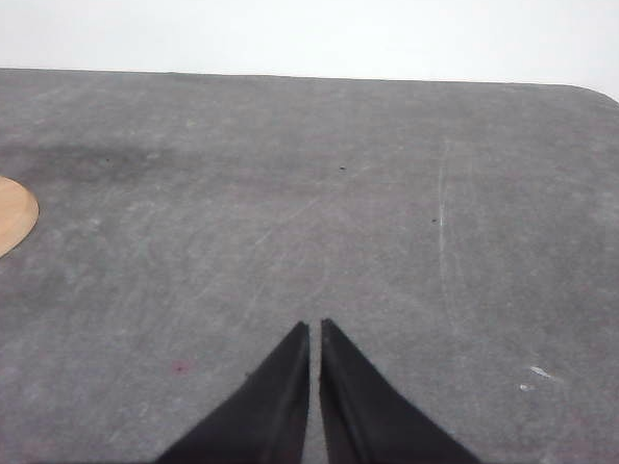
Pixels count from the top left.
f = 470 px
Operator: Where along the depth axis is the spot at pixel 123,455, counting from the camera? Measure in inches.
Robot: 8.4
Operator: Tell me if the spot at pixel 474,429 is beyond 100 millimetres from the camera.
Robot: yes
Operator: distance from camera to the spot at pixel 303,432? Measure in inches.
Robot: 4.2
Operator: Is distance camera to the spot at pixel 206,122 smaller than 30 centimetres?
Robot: no
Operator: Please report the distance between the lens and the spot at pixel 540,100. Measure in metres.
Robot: 0.624
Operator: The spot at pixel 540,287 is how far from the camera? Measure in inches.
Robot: 12.3
